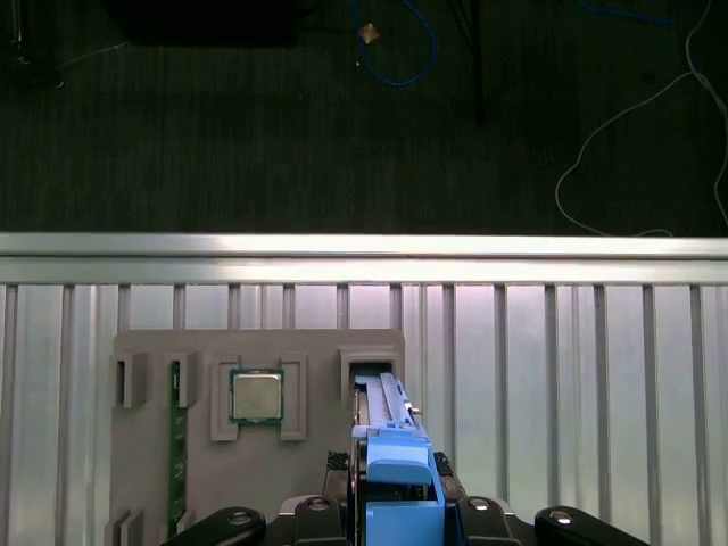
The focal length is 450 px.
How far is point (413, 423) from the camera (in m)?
0.169
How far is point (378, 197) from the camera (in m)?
1.163
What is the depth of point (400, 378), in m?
0.331
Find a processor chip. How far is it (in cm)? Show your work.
Position in the image: (256, 389)
Edges: (256, 370), (256, 423)
Apparent span = 423 − 370 = 53 px
True span ≈ 3.7 cm
Depth = focal length × true span / apparent span = 450 × 3.7 / 53 = 31.4 cm
